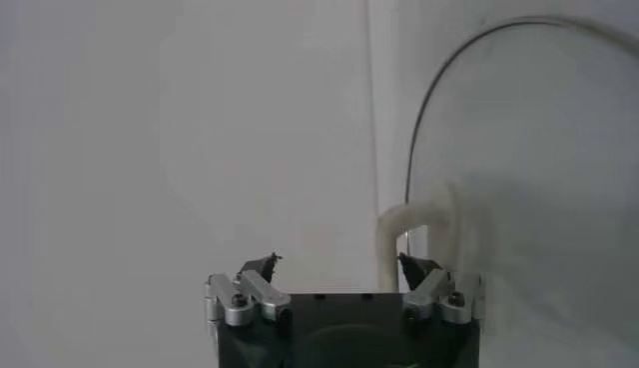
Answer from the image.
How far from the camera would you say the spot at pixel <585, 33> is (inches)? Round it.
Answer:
5 in
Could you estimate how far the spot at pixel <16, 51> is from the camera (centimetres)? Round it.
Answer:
40 cm
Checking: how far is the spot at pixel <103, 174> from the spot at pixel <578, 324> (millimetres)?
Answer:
495 mm
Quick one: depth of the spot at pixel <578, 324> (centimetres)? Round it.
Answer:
15 cm
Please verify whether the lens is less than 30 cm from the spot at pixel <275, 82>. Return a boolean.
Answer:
false
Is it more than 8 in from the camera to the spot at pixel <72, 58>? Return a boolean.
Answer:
true
